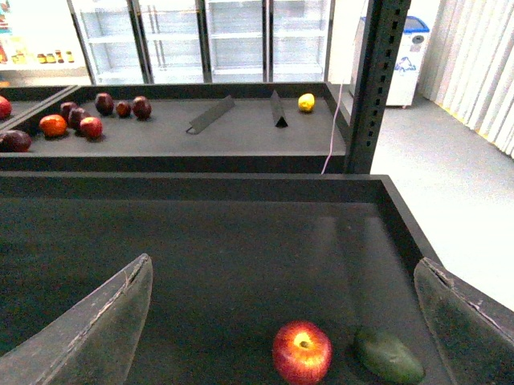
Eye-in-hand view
The fingertips would come level with the apple at pixel <302, 348> after a forward move of 192 mm.
With respect to the fingers, the green avocado at pixel <381, 352> is located on the right.
Aligning the TCP with the apple at pixel <302, 348> requires a shift to the right.
According to the wrist camera, the green avocado at pixel <381, 352> sits relative to the claw's center line at 336 mm down.
In my own camera frame, to point at the apple at pixel <302, 348> I have to go down.
